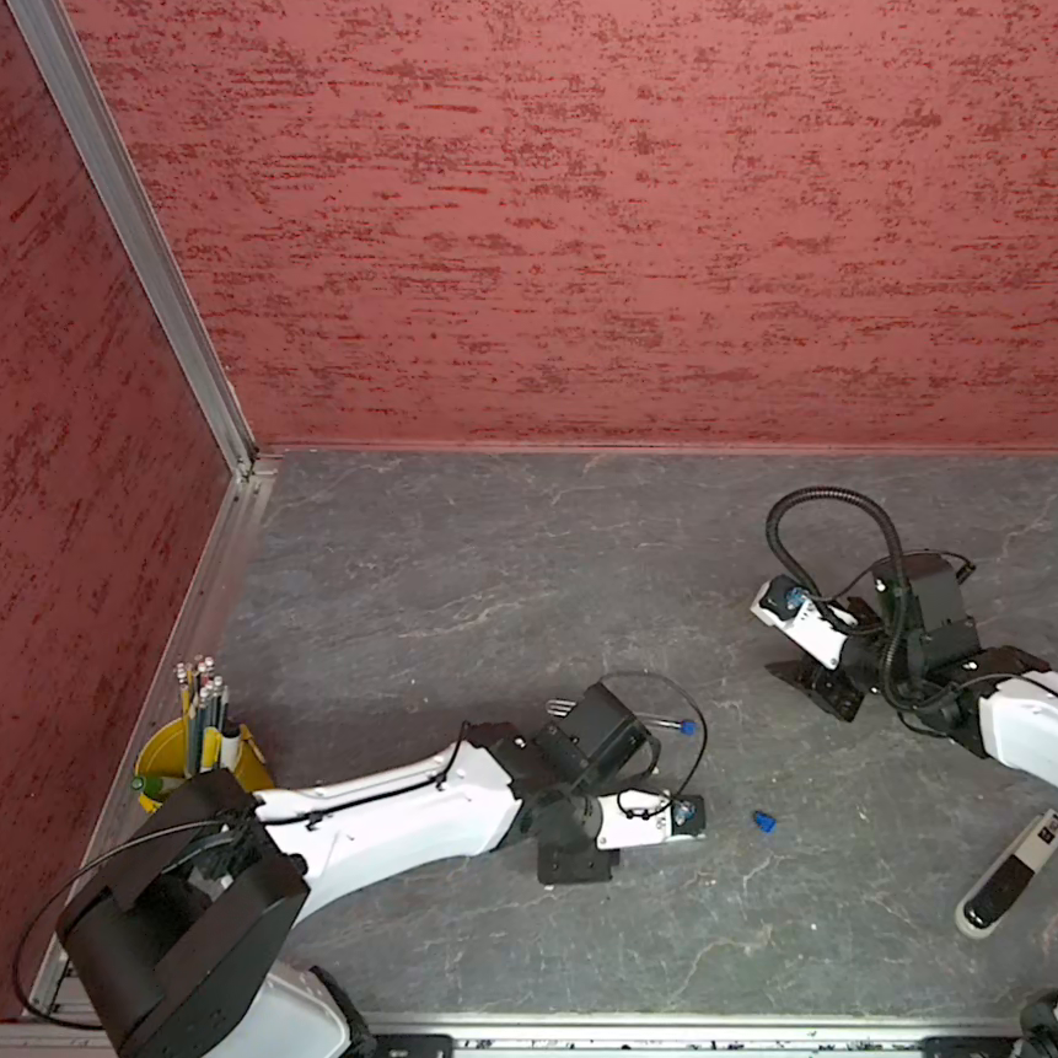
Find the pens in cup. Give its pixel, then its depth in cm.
(204, 694), 80.2 cm
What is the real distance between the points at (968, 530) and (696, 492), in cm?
35.8
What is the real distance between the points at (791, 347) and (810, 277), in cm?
10.1
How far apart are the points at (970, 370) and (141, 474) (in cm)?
102.5
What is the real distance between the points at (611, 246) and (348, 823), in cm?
72.2
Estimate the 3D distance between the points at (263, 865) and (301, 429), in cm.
90.9
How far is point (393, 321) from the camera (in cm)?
109.3
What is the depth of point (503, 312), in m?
1.07
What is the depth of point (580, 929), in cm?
83.7
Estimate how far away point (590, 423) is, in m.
1.23
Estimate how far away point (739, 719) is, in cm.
98.5
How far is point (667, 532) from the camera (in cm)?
114.9
